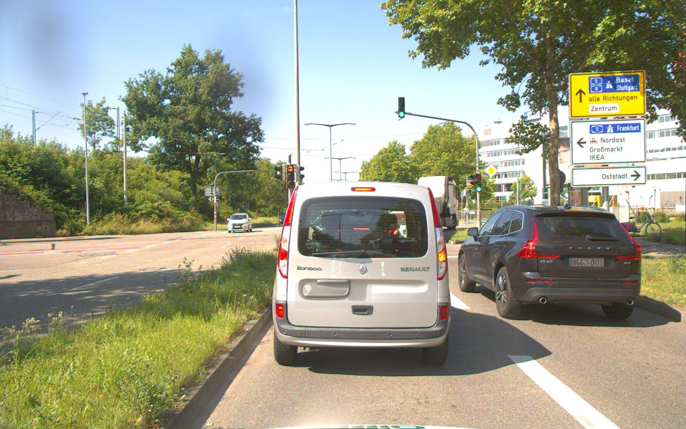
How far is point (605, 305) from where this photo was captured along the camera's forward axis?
25.6ft

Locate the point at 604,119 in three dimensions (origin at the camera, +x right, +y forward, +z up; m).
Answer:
(6.85, 15.45, 2.33)

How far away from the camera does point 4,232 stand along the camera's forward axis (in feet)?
131

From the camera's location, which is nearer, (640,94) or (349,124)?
(640,94)

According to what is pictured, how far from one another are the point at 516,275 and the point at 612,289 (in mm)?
1214

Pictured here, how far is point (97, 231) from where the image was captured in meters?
43.5

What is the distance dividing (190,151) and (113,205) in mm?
23312

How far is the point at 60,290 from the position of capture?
12.7 metres

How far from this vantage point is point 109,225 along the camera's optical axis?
44.7 m

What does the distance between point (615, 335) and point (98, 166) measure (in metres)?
55.1

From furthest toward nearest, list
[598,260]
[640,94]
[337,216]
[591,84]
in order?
[640,94] > [591,84] > [598,260] > [337,216]

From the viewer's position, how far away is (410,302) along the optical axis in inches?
209

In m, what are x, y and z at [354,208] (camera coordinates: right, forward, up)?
(0.07, 7.60, 0.03)

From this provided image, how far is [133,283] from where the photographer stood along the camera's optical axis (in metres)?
13.3

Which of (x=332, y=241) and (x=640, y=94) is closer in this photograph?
(x=332, y=241)

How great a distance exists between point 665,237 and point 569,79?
36.2ft

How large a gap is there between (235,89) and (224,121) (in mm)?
4876

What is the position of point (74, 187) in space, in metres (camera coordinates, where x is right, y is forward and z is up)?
(-21.42, 45.14, 1.76)

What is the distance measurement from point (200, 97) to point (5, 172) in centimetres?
3045

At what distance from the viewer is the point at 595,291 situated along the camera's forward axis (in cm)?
749

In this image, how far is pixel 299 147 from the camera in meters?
24.0

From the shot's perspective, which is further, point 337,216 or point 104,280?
point 104,280

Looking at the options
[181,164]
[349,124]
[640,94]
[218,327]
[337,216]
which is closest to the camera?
[218,327]
